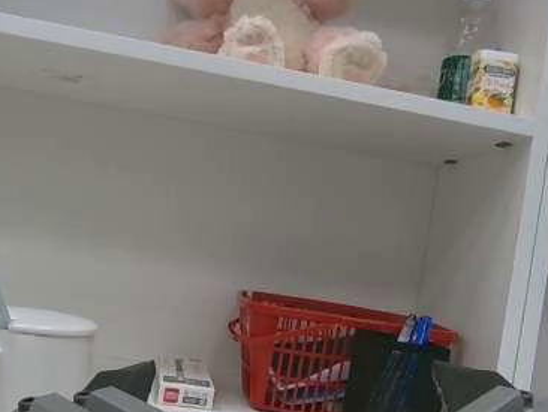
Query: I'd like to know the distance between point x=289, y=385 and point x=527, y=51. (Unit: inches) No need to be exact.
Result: 17in
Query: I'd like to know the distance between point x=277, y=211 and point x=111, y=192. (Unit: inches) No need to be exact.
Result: 9in
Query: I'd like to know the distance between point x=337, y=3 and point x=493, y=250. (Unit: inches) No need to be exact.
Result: 13in
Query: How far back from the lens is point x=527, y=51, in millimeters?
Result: 638mm
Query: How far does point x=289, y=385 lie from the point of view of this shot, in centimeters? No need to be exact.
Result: 62cm
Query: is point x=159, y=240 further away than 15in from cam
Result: yep
